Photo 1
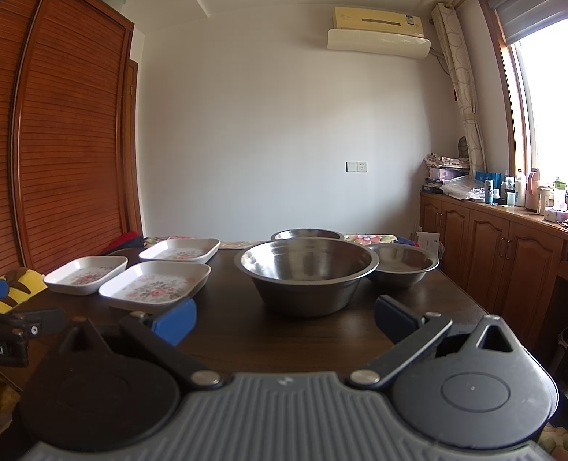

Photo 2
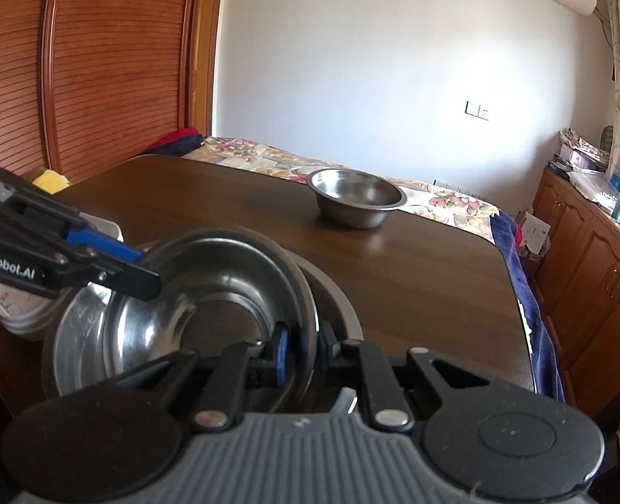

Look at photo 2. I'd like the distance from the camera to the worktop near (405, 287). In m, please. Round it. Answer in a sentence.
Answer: That's 0.3 metres.
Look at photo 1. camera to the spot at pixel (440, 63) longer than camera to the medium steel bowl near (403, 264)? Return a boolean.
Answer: true
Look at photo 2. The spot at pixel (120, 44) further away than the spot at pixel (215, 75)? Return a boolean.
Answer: false
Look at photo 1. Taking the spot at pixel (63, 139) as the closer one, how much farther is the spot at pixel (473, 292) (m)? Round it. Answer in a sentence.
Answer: That's about 0.5 metres.
